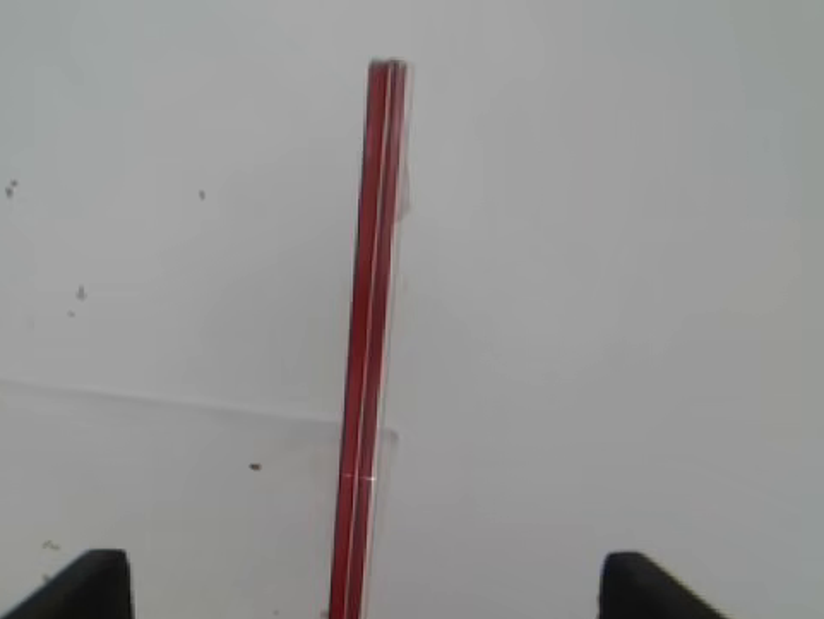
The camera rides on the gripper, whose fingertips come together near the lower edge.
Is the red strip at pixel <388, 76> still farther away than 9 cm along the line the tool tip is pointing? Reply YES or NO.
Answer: YES
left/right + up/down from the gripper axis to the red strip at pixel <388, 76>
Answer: 0.7 cm to the right, 6.8 cm up
